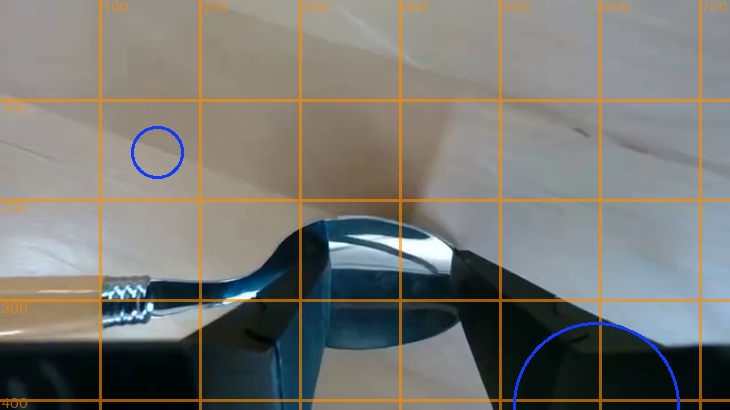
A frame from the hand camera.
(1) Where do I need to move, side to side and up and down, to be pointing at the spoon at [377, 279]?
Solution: Left: 0.007 meters; down: 0.001 meters
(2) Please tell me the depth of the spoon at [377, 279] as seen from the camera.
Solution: Approximately 0.104 meters
